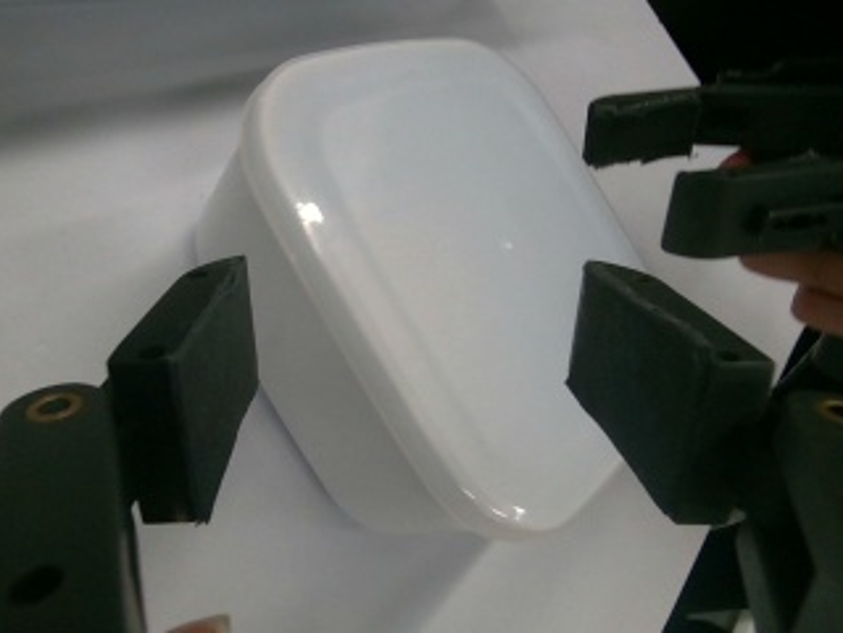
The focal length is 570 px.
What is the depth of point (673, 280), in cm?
32.8
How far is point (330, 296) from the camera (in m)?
0.118
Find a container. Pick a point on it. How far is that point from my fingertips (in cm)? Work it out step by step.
Where the fingertips would meet: pixel (402, 291), depth ~ 10.8 cm
Container: pixel (438, 265), depth ~ 13.5 cm
Ahead = object depth - fingertip depth = 13.5 - 10.8 = 2.7 cm
Right of the fingertips ~ 1.0 cm
Down from the fingertips ~ -0.8 cm
Straight-line distance = sqrt(ahead**2 + right**2 + down**2) = sqrt(2.7**2 + 1.0**2 + (-0.8)**2) = 3.0 cm
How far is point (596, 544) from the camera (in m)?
0.222
